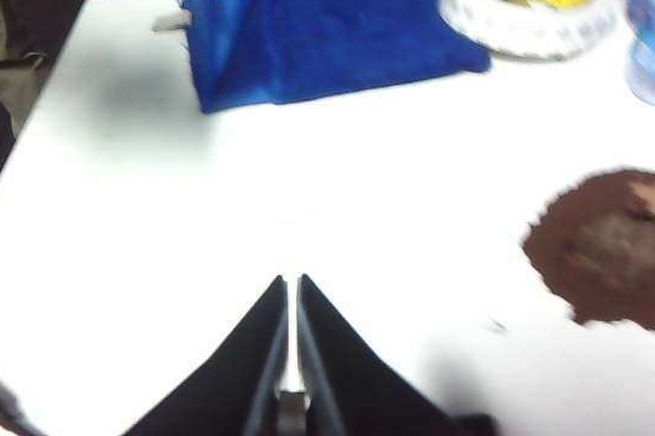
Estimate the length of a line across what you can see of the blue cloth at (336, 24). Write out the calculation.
Physical size ~ 20.4 cm
Edge pixels: (188, 48), (436, 8)
Size in pixels = sqrt((436 - 188)**2 + (48 - 8)**2) = 251 px
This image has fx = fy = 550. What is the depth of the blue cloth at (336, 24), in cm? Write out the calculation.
Depth = focal length * physical size / size in pixels = 550 * 20.4 / 251 = 44.7 cm
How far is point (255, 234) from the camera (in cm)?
30.4
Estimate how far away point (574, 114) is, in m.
0.339
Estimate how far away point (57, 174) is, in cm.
37.6
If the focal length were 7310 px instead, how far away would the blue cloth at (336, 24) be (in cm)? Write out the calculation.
Depth = focal length * physical size / size in pixels = 7310 * 20.4 / 251 = 594.1 cm
